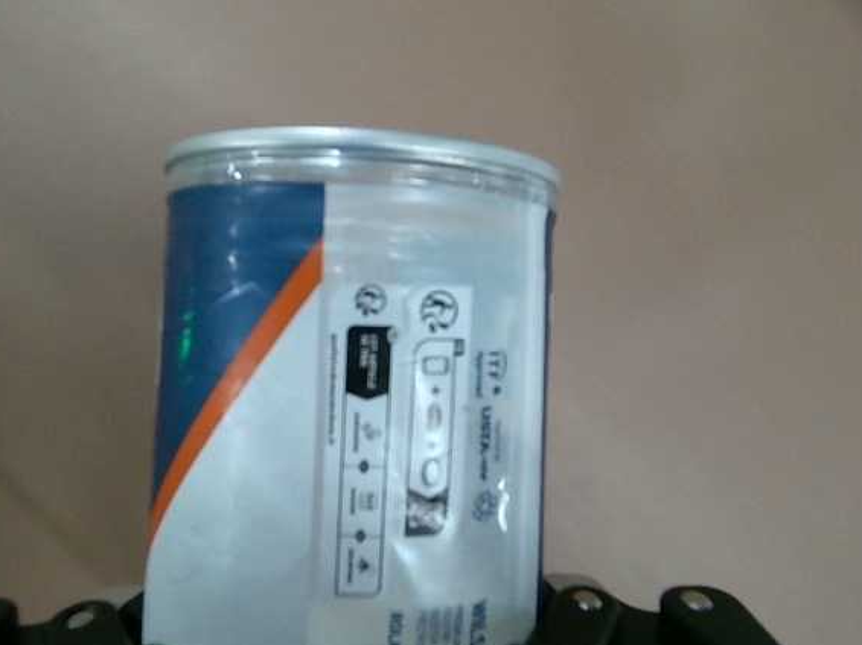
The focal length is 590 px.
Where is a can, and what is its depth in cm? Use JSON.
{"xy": [347, 511], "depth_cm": 8.9}
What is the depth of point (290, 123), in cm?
29.2
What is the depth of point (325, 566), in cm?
8.8
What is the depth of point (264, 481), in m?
0.089
